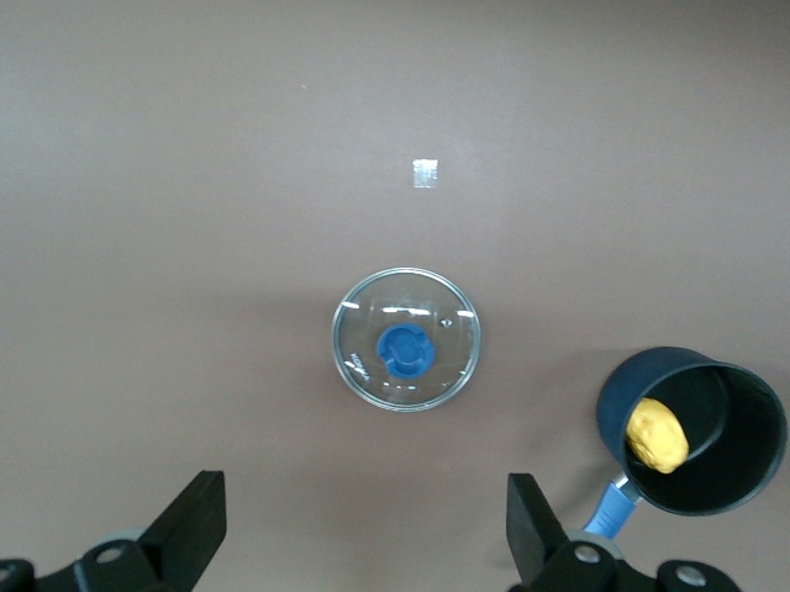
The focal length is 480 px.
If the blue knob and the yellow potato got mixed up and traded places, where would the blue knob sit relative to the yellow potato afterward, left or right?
Right.

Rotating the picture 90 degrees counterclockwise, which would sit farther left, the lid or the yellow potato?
The lid.

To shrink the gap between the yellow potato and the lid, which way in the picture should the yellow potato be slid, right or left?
Left.

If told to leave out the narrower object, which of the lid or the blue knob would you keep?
The lid.

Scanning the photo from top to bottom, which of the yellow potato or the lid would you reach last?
The yellow potato.

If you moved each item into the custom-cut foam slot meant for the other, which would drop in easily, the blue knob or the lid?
The blue knob.

